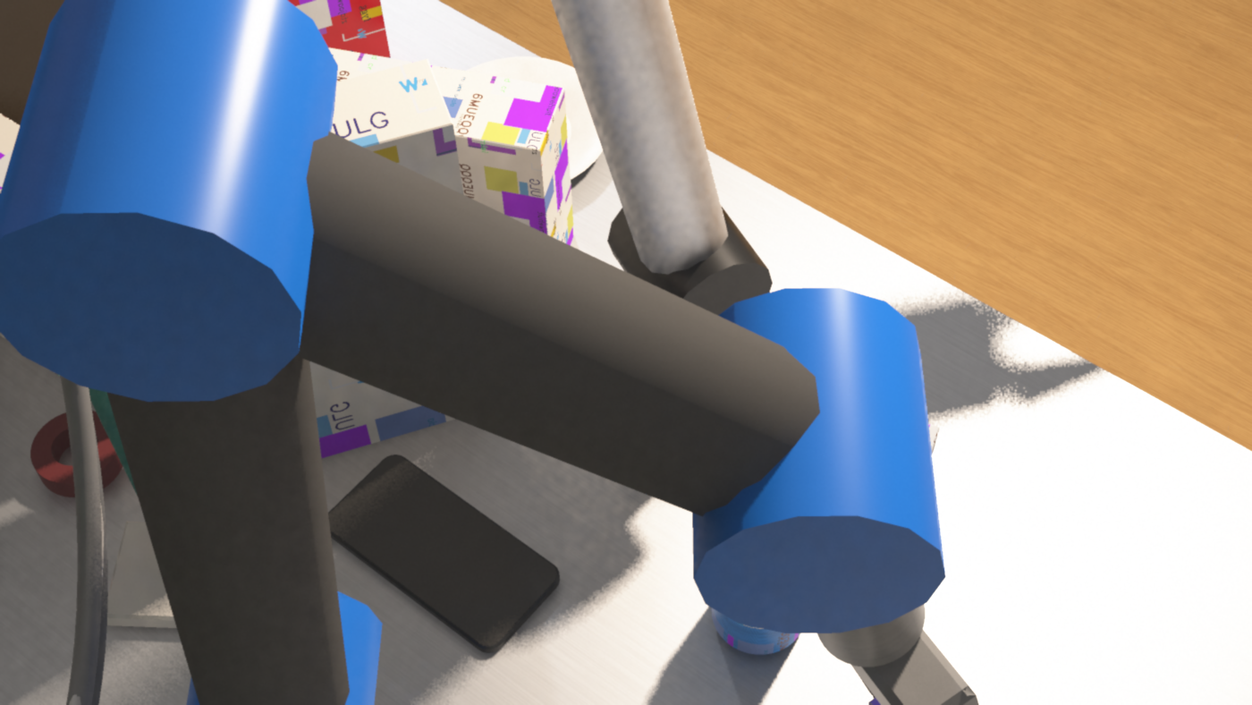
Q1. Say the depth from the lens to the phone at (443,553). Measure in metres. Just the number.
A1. 1.133

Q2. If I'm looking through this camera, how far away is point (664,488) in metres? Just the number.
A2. 0.653

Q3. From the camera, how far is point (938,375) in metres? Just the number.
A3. 1.219

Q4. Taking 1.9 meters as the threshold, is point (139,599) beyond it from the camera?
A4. No.

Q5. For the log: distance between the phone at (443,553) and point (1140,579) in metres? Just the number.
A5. 0.460

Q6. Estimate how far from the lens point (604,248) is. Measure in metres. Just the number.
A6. 1.293

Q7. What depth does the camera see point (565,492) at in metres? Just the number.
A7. 1.168

